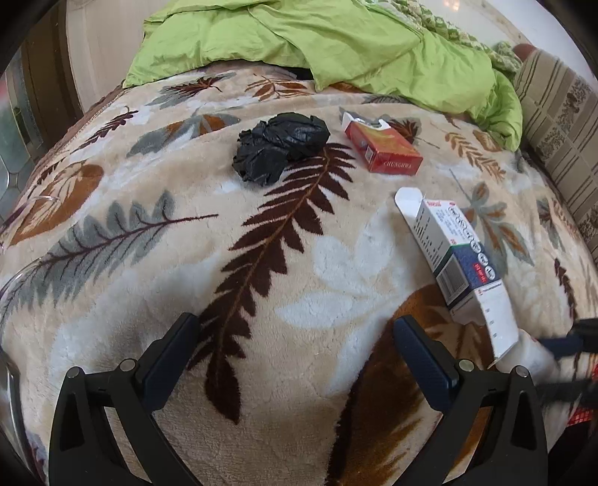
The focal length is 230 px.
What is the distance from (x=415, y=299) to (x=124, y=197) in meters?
0.22

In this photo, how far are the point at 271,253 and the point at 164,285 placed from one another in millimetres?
65

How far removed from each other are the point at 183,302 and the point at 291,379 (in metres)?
0.07

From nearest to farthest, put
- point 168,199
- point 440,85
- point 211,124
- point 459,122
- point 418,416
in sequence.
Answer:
point 418,416 → point 168,199 → point 211,124 → point 440,85 → point 459,122

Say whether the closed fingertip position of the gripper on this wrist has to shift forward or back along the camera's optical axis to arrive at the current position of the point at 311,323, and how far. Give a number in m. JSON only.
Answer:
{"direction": "back", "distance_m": 0.019}

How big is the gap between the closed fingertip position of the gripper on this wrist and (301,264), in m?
0.03

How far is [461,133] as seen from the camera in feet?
1.12

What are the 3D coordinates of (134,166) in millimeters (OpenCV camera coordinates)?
(-157, -80, 170)

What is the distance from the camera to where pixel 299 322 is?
0.11 m

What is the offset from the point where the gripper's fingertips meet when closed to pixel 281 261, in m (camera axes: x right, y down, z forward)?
(-0.009, -0.028, 0.000)

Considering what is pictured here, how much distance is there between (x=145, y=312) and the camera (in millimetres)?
101

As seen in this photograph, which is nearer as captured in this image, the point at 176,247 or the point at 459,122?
the point at 176,247

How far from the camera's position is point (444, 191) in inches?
7.93

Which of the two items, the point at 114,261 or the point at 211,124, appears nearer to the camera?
the point at 114,261

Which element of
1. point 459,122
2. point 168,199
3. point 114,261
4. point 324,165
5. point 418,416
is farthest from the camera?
point 459,122

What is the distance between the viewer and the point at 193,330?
0.10m

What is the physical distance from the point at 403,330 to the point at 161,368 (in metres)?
0.11

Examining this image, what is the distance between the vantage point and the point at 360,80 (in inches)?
14.22

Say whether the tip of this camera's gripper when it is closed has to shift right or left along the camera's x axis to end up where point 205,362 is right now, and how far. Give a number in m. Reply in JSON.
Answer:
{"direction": "left", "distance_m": 0.044}

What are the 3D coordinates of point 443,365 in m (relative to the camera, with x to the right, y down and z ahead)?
(0.054, 0.043, 0.065)

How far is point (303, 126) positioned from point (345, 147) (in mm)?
63

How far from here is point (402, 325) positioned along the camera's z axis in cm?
10.0

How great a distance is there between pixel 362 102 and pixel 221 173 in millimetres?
291

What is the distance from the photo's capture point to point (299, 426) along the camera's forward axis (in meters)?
0.08

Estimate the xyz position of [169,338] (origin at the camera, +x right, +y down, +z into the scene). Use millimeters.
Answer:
(-53, 37, 80)

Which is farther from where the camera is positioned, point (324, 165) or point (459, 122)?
point (459, 122)

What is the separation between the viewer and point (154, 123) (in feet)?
0.77
